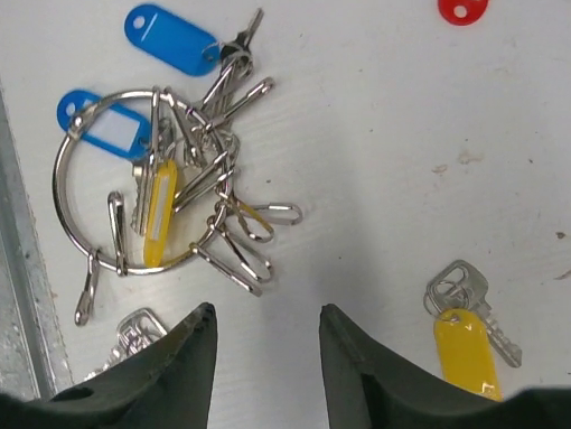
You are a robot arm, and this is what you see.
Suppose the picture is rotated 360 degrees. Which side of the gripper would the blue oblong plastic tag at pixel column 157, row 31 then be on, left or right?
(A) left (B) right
A
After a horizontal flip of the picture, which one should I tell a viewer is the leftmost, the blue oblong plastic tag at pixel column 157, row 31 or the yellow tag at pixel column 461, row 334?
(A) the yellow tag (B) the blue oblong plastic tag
A
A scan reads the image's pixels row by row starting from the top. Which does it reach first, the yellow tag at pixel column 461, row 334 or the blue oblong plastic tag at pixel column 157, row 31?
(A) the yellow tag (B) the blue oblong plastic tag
B
